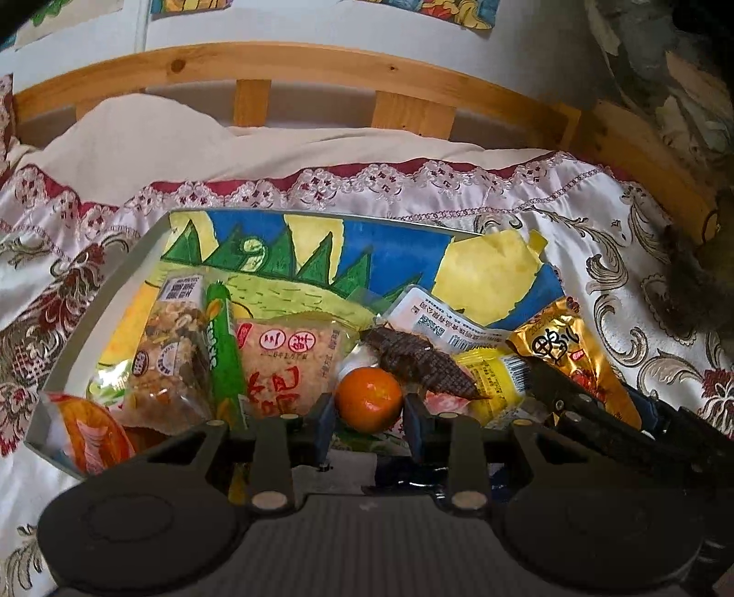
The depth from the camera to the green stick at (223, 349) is 17 centimeters.
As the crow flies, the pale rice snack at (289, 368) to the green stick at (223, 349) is 4 centimeters.
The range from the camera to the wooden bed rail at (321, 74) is 34 centimeters.
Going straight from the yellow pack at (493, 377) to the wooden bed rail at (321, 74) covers 39 centimeters.
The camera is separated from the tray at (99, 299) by 19 centimeters.
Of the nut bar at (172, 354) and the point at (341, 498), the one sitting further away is the nut bar at (172, 354).
